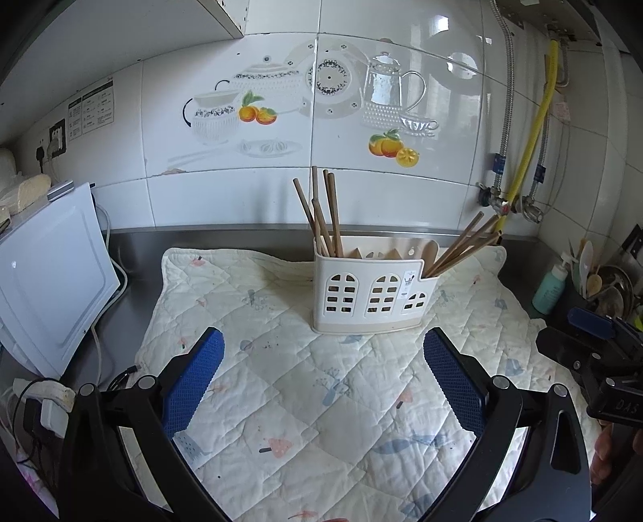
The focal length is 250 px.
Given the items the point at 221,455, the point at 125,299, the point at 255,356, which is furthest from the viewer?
the point at 125,299

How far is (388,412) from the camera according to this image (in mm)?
267

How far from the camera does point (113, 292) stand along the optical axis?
386mm

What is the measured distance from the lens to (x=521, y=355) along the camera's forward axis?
1.050 feet

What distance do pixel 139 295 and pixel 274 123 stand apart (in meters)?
0.445

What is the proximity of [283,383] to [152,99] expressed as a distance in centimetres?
52.7

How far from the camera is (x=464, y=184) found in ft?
1.457

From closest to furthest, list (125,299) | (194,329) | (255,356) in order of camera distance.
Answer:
1. (255,356)
2. (194,329)
3. (125,299)

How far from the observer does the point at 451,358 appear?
0.272 feet

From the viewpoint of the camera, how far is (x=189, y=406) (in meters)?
0.070

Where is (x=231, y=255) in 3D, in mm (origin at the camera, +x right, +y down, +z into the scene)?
(-175, -7, 445)

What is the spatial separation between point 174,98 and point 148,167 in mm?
143

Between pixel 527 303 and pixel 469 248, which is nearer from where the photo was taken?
pixel 469 248

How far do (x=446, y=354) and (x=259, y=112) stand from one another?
41.6cm

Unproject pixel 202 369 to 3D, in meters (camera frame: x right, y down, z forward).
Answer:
(-0.050, 0.045, 0.086)

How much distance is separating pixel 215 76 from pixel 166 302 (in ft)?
1.381

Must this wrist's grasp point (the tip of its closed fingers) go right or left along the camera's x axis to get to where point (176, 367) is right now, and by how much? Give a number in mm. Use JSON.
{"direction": "left", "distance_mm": 55}

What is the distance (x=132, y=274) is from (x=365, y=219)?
0.548 metres

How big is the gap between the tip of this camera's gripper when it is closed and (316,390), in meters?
0.213

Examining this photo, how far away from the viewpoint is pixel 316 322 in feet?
1.243

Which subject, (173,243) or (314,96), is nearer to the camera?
(314,96)

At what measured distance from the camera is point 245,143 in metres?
0.376

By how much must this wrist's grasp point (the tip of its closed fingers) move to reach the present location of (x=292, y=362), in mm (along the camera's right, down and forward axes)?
(-45, 112, 198)

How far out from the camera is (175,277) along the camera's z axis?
0.443 meters

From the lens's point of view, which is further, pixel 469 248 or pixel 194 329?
pixel 194 329

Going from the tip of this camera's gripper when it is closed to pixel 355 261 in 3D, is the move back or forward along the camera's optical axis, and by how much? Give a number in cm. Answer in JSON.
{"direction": "forward", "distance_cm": 18.2}

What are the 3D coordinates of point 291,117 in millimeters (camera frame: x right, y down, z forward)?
(-54, -236, 360)
